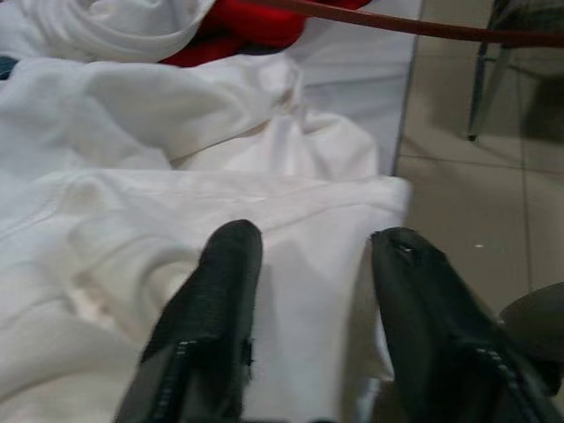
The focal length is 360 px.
the spot at pixel x=393, y=199 depth from viewpoint:
12.8 cm
camera-to-spot at pixel x=201, y=169 distance:
17.3 cm
camera distance difference the spot at pixel x=268, y=127 vs the spot at pixel x=330, y=408:
9.8 cm
the spot at pixel x=59, y=178 z-depth:
13.8 cm
distance camera to the spot at pixel x=122, y=68:
14.6 cm
point-to-point distance the spot at pixel x=330, y=408–the spot at pixel x=59, y=178:
12.7 cm
range to the spot at pixel x=327, y=311:
9.8 cm
3D distance between the spot at pixel x=327, y=311 and the spot at pixel x=393, y=199:
5.1 cm
